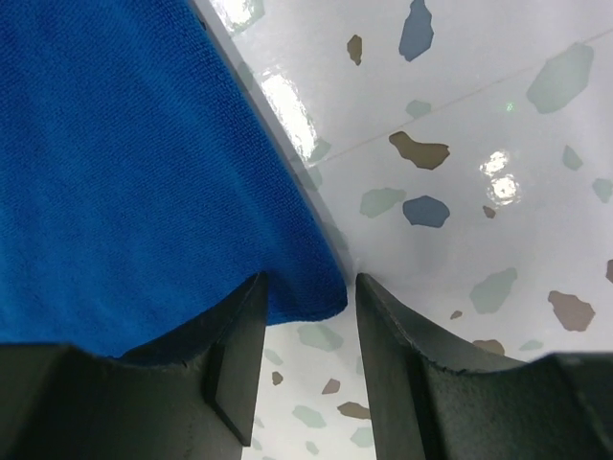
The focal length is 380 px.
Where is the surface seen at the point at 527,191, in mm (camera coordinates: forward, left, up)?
(120, -69, 14)

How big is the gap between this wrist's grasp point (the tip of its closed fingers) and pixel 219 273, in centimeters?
4.0

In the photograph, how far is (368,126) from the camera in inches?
4.83

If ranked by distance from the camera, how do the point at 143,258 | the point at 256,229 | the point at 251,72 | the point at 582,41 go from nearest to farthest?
the point at 582,41 → the point at 251,72 → the point at 256,229 → the point at 143,258

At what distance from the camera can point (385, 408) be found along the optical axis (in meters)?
0.087

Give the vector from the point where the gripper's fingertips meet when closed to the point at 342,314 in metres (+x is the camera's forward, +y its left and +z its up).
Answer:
(0.013, -0.014, -0.016)

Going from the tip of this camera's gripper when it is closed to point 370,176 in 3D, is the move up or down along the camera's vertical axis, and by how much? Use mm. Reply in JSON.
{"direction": "up", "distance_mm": 38}

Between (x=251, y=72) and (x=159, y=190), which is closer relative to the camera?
(x=251, y=72)

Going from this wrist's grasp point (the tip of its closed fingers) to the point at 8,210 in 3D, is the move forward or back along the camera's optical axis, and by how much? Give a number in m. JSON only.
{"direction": "forward", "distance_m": 0.024}

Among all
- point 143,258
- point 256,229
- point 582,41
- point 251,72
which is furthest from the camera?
point 143,258

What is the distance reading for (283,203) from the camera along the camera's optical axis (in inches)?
5.36

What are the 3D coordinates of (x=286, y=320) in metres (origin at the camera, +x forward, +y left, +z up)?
(0.163, 0.012, -0.036)

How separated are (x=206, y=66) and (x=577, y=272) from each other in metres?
0.142

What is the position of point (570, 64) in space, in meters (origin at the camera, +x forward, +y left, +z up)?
(0.102, -0.070, 0.047)

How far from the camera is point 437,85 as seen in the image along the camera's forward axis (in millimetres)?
112

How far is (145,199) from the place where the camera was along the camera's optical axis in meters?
0.151

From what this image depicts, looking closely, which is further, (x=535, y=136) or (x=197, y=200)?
(x=197, y=200)

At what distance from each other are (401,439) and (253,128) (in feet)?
0.326

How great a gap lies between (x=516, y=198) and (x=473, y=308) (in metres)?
0.046

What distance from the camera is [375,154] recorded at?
0.415ft

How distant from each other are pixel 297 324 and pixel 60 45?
139 mm

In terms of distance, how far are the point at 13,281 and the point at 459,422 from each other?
0.230 meters

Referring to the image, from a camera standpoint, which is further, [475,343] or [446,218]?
[475,343]

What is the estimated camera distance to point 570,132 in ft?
0.360

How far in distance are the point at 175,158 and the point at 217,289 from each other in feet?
0.191

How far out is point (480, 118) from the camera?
11.4 cm

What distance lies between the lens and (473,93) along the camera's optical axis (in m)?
0.111
